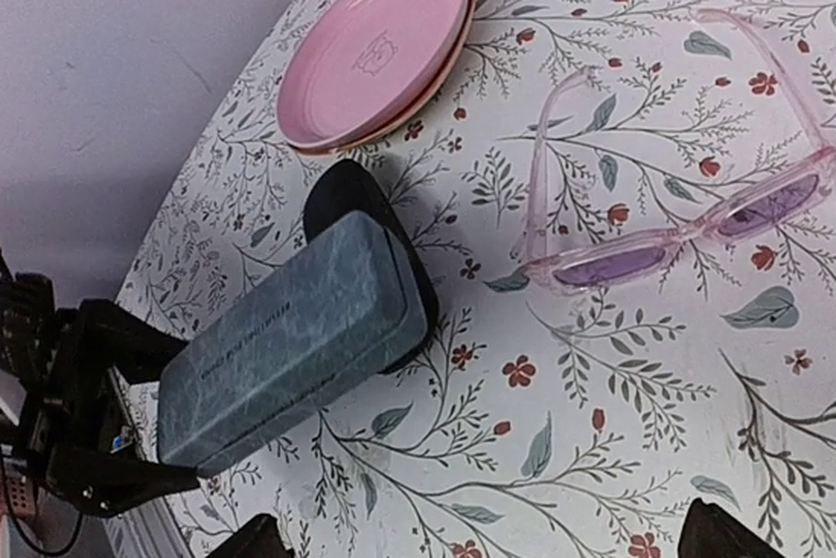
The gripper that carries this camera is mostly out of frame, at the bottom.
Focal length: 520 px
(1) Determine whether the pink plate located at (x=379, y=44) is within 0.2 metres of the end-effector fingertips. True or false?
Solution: False
